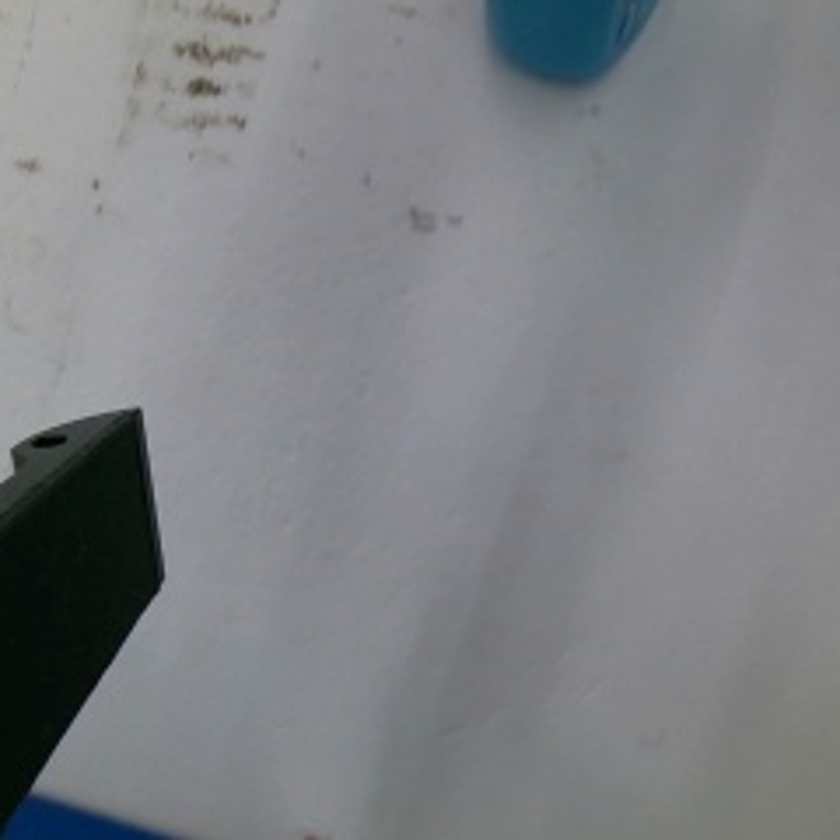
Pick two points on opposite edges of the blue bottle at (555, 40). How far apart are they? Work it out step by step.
True size ≈ 3.8 cm
Endpoints: (495, 40), (631, 40)
Apparent size = 631 − 495 = 136 px
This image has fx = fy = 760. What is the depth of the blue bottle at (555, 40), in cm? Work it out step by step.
Distance = focal length × true size ÷ apparent size = 760 × 3.8 ÷ 136 = 21.2 cm
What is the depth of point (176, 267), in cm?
23.1
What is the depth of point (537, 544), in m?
0.220
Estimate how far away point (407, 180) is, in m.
0.227
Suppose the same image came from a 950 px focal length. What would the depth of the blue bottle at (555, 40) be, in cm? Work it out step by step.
Distance = focal length × true size ÷ apparent size = 950 × 3.8 ÷ 136 = 26.5 cm
